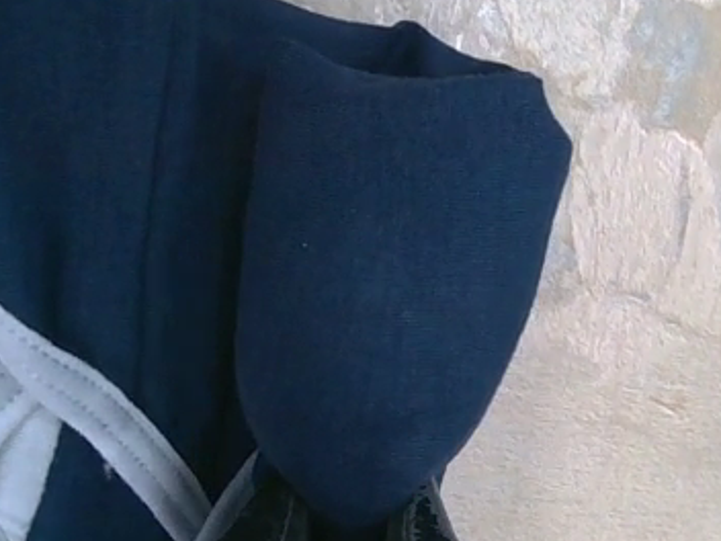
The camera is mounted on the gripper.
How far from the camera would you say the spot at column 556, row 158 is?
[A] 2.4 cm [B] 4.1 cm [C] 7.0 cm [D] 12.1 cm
[D]
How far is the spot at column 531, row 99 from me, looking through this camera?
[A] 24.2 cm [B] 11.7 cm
[B]
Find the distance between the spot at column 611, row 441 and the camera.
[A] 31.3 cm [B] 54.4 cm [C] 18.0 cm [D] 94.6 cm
[C]
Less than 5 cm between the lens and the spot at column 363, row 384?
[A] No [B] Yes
[A]
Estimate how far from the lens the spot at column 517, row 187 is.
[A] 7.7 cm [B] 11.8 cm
[B]
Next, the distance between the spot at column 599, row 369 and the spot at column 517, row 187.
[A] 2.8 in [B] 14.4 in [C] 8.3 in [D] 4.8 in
[A]
